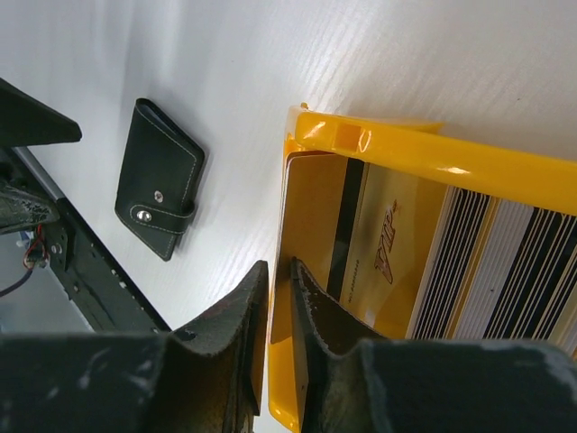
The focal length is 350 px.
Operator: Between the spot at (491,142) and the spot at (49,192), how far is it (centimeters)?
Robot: Around 46.3 centimeters, point to point.
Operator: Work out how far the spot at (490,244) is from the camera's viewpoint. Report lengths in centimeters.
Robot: 14.0 centimeters or so.
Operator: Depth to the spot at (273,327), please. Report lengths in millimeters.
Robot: About 147 millimeters.
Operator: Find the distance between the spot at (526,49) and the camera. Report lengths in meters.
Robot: 0.128 meters from the camera.
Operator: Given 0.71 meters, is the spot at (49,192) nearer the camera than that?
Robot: yes
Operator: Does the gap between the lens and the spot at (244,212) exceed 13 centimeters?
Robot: yes
